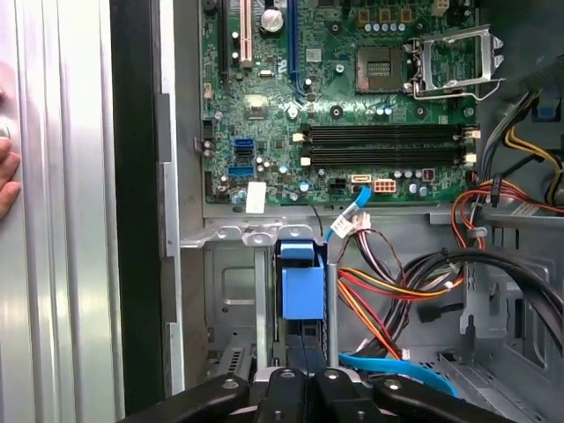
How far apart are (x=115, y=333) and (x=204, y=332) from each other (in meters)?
0.10

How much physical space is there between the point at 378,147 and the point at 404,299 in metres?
0.13

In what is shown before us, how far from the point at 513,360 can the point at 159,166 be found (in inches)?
11.43

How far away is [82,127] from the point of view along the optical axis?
330mm

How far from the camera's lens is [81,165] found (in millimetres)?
332

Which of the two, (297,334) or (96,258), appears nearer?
(297,334)

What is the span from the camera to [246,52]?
30.0 cm

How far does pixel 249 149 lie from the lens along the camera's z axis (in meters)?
0.30

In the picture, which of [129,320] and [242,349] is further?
[242,349]

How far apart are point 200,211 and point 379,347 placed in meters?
0.18

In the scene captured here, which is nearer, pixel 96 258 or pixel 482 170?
pixel 482 170

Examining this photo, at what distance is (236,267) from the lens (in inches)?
13.01

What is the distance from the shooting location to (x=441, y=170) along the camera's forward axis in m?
0.31

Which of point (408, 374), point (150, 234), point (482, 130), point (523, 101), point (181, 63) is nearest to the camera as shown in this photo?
point (150, 234)

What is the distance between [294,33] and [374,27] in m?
0.07

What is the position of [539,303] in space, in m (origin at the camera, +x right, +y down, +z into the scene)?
(0.164, 0.056, 0.219)

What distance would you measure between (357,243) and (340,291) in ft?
0.18

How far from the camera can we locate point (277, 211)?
1.051ft

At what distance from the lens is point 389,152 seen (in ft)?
1.00

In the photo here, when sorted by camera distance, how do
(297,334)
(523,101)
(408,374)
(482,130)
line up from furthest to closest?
(482,130) > (523,101) > (408,374) > (297,334)

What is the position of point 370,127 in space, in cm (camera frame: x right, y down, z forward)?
(7.7, -7.8, 30.5)

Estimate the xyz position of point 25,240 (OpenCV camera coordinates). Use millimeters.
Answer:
(-249, 23, 335)

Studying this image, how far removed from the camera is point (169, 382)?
16.5 cm
